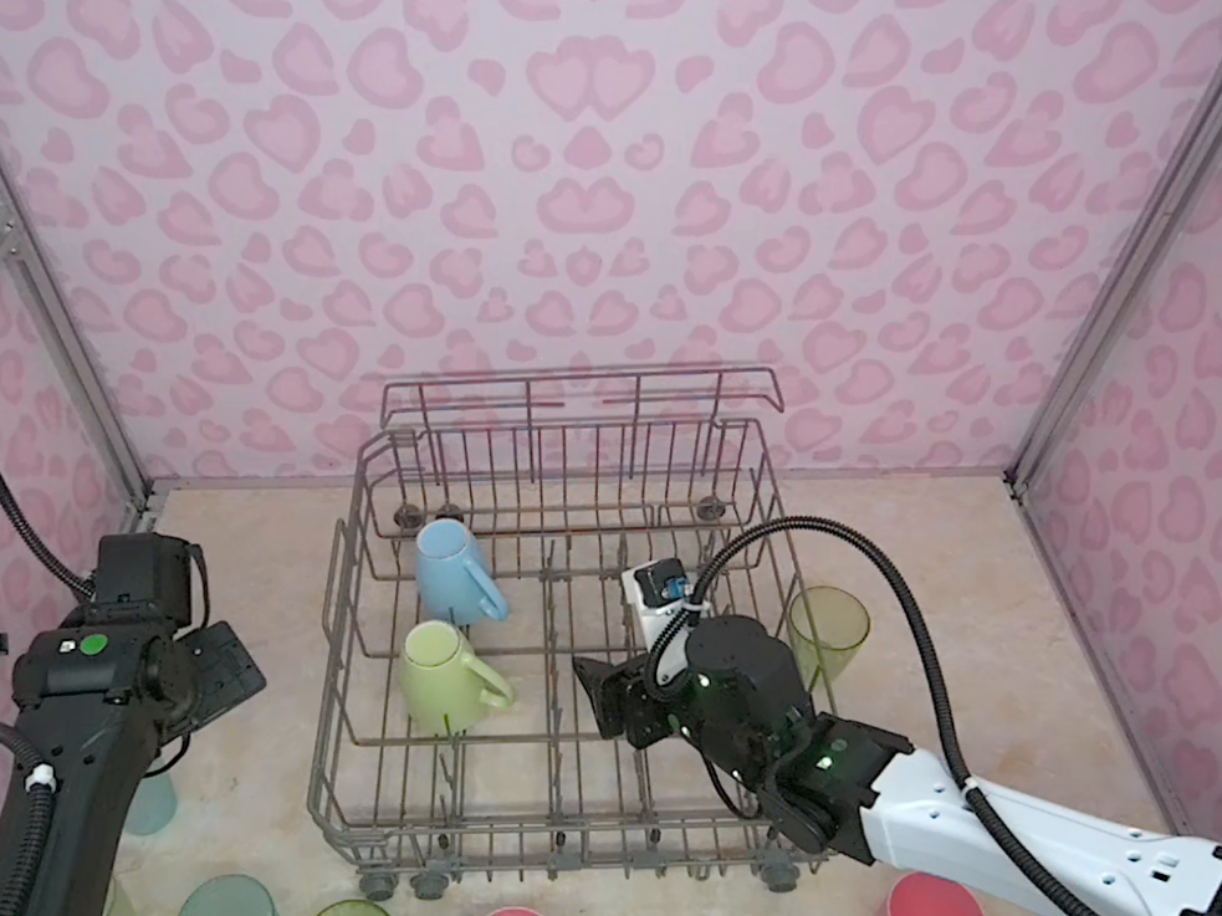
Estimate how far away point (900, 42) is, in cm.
86.4
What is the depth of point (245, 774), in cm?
96.2
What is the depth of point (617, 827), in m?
0.89
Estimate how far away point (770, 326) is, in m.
1.09
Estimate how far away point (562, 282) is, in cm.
104.9
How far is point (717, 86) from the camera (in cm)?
89.7
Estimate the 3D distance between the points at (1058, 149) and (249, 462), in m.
0.99
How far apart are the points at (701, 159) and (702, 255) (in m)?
0.10
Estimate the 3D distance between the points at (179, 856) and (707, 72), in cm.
91.4
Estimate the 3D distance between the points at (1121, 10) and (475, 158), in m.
0.61
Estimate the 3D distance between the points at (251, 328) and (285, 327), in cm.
3.8
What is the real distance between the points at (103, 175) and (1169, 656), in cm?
123.1
